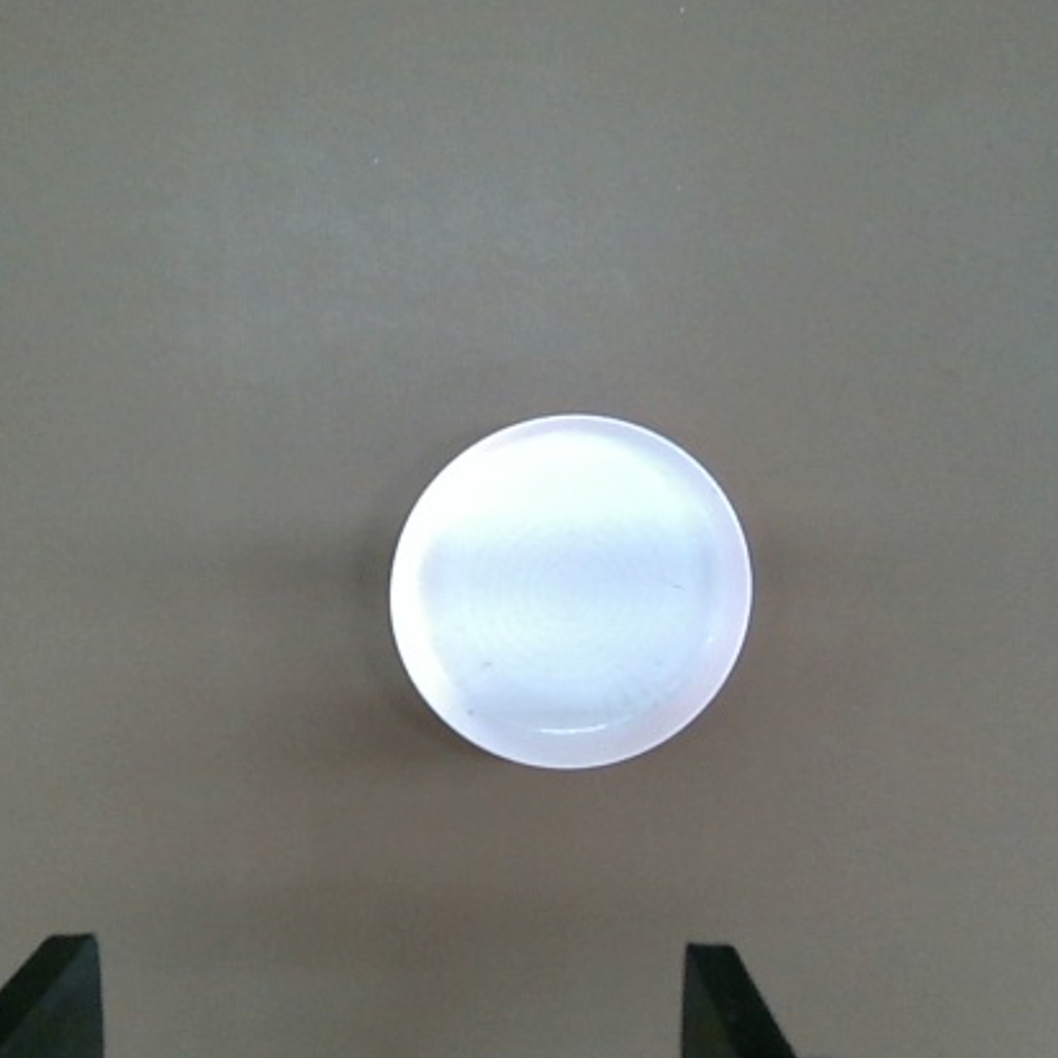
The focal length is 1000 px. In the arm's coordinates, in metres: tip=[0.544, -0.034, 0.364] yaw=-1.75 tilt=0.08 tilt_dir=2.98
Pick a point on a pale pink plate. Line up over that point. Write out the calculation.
Pale pink plate: at (571, 586)
Going straight down, the gripper lands at: (437, 587)
Gap right in the image ≈ 0.070 m
Gap up in the image ≈ -0.001 m
Image right, in the arm's axes = (cos(yaw), sin(yaw)) = (cos(-1.75), sin(-1.75)) = (-0.178, -0.984)
Image up, in the arm's axes = (-sin(yaw), cos(yaw)) = (0.984, -0.178)
Move = gap right × image right + gap up × image up = 0.070 × (-0.178, -0.984) + (-0.001) × (0.984, -0.178) = (-0.013, -0.069) m
New position = tip + move = (0.544, -0.034) + (-0.013, -0.069) = (0.531, -0.103) m
Distance to move = √((-0.013)² + (-0.069)²) = 0.070 m
Lined up before moving (within 0.02 m)? 0.070 ≥ 0.02, so no
